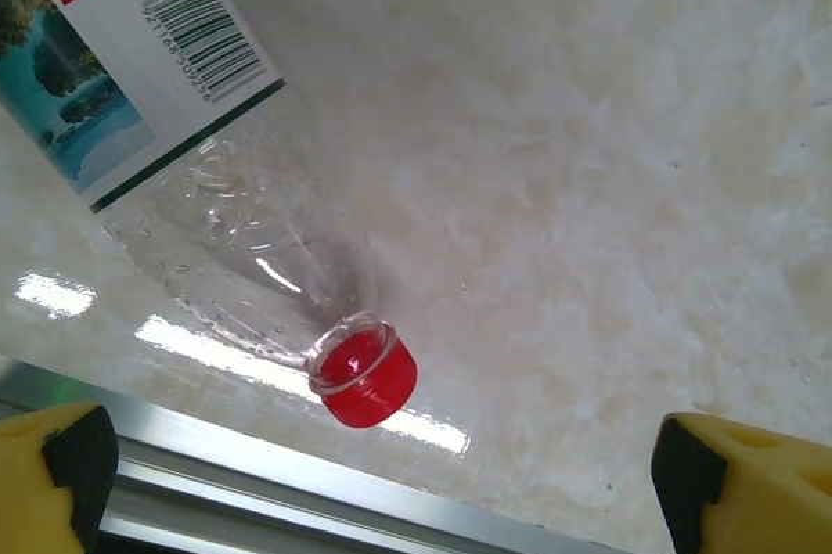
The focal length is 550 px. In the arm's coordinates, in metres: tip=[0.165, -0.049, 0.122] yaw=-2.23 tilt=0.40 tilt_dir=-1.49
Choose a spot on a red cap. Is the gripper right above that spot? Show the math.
Red cap: pixel (364, 377)
Spot straight below the gripper: (305, 295)
Error right in the picture: about 0.015 m
Error up in the picture: about -0.021 m
Picture right, in the arm's axes = (cos(yaw), sin(yaw)) = (cos(-2.23), sin(-2.23)) = (-0.612, -0.790)
Picture up, in the arm's axes = (-sin(yaw), cos(yaw)) = (0.790, -0.612)
Move = error right * picture right + error up * picture up = 0.015 * (-0.612, -0.790) + (-0.021) * (0.790, -0.612) = (-0.026, 0.001) m
Goal = tip + move = (0.165, -0.049) + (-0.026, 0.001) = (0.139, -0.048) m
Distance to move = sqrt((-0.026)^2 + 0.001^2) = 0.026 m
Lined up (within 0.02 m)? 0.026 >= 0.02, so no
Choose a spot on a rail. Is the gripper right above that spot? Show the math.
Rail: pixel (224, 472)
Spot straight below the gripper: (305, 295)
Error right in the picture: about -0.028 m
Error up in the picture: about -0.078 m
Picture right, in the arm's axes = (cos(yaw), sin(yaw)) = (cos(-2.23), sin(-2.23)) = (-0.612, -0.790)
Picture up, in the arm's axes = (-sin(yaw), cos(yaw)) = (0.790, -0.612)
Move = error right * picture right + error up * picture up = -0.028 * (-0.612, -0.790) + (-0.078) * (0.790, -0.612) = (-0.044, 0.070) m
Goal = tip + move = (0.165, -0.049) + (-0.044, 0.070) = (0.121, 0.021) m
Distance to move = sqrt((-0.044)^2 + 0.070^2) = 0.083 m
Lined up (within 0.02 m)? 0.083 >= 0.02, so no
